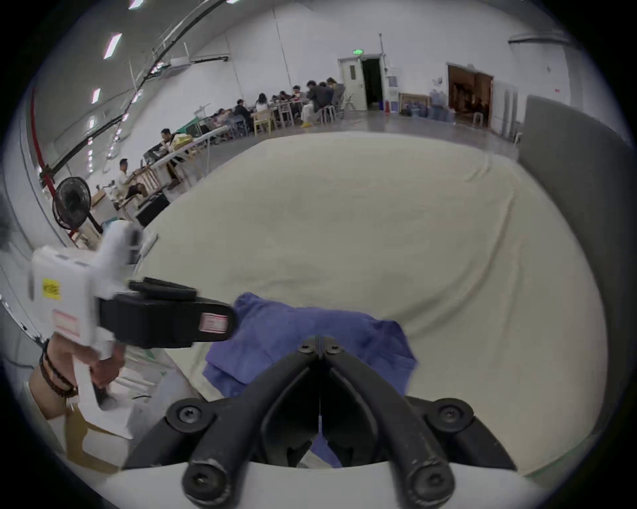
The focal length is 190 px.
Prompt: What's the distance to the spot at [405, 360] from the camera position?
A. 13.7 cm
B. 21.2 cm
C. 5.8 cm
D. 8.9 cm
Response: B

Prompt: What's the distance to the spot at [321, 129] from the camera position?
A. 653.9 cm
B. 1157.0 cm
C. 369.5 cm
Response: C

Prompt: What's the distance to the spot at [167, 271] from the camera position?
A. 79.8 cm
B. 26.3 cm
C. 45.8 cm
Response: C

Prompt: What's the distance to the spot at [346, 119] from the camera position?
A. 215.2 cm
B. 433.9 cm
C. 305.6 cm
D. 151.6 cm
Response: B

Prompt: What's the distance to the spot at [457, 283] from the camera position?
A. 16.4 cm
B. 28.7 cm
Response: B

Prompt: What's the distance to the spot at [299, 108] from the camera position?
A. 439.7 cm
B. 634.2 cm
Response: A

